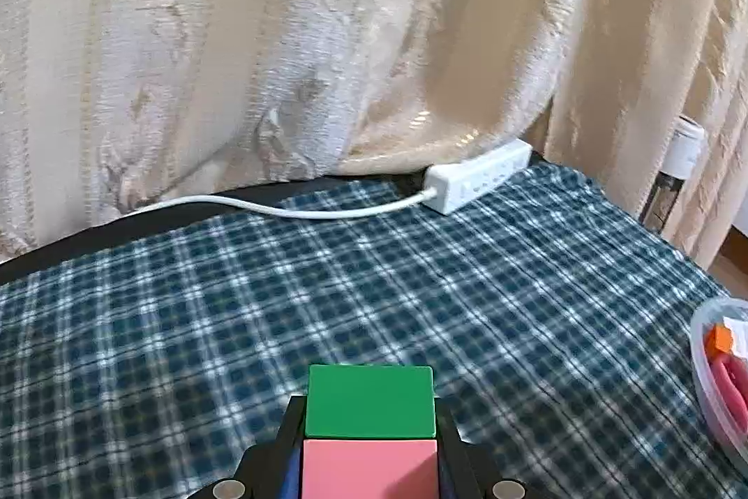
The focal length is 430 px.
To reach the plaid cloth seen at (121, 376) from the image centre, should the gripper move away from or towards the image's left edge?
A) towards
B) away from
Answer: A
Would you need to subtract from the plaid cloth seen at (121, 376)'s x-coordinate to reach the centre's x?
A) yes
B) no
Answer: B
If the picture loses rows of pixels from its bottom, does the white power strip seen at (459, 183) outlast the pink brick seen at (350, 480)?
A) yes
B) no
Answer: A
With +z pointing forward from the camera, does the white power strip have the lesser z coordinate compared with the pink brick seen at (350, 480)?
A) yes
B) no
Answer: B
